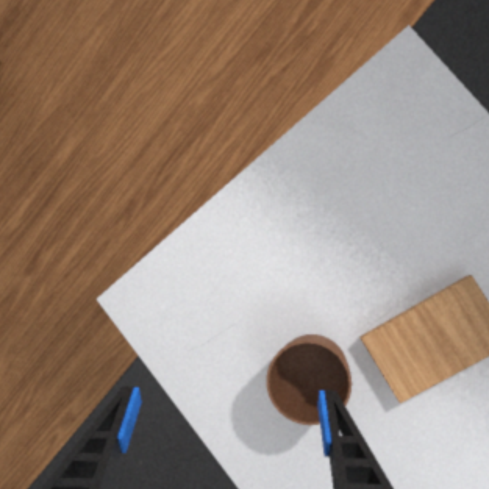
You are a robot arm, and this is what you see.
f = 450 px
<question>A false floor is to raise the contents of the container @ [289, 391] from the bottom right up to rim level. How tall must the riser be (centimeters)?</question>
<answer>4.1 cm</answer>
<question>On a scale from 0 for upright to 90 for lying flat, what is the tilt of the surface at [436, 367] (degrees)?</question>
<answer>90°</answer>
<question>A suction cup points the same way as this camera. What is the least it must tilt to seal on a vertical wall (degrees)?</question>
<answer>77°</answer>
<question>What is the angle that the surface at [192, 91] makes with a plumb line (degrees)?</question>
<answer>90°</answer>
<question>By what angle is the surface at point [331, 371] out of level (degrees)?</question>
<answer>0°</answer>
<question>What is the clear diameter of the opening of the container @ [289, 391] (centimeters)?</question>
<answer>5.1 cm</answer>
